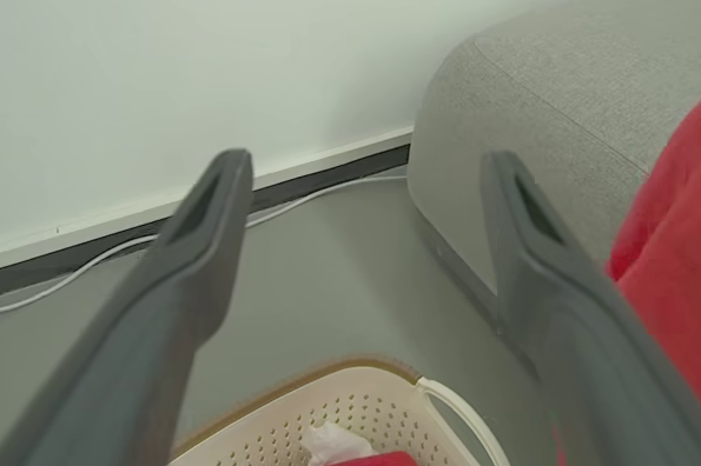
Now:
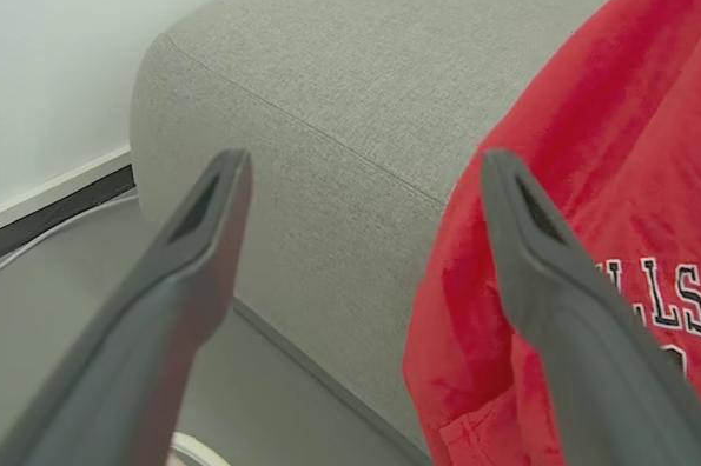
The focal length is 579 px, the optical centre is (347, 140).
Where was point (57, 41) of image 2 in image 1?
[366, 34]
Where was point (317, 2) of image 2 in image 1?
[620, 32]
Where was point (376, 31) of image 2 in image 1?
[682, 68]
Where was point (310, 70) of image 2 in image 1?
[614, 96]
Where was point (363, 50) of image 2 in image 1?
[669, 85]
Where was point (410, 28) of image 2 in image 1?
out of view
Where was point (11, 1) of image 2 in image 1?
out of view
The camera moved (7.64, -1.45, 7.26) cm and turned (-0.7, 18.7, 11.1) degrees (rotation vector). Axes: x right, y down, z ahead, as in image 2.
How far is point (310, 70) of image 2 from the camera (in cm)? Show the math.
Match in image 1: (614, 96)
Lens distortion: small
With the camera's turn undone = (614, 96) rotated by (0.7, -18.7, -11.1) degrees = (397, 64)
Shift in x = 397 - 310 = 87 px
Pixels from centre = 397 - 347 = 50 px
Depth = (focal length * move right - pixels from centre * move ahead) / shift = (579 * 7.64 - 50 * 7.26) / 87 = (4423.56 - 363) / 87 = 4060.56 / 87 = 46.7 cm
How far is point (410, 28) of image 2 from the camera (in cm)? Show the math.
Match in image 1: out of view, so can't triangulate
Depth ≈ 50.7 cm
